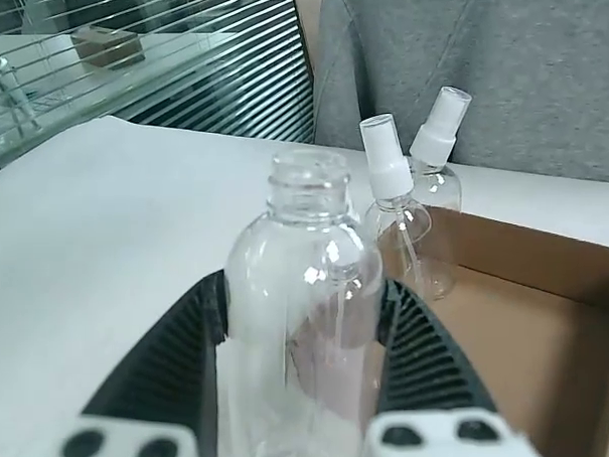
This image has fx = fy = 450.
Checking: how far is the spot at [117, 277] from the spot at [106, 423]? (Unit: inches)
I get 14.6 inches.
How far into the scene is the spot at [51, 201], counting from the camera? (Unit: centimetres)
Close to 56.5 centimetres.
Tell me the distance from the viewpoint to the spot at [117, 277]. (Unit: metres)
Its depth is about 0.418 metres.
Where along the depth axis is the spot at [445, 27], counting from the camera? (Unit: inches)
15.3 inches or so.
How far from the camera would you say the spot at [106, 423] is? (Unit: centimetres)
Somewhere near 7.5 centimetres.
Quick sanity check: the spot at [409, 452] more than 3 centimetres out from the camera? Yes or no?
Yes.
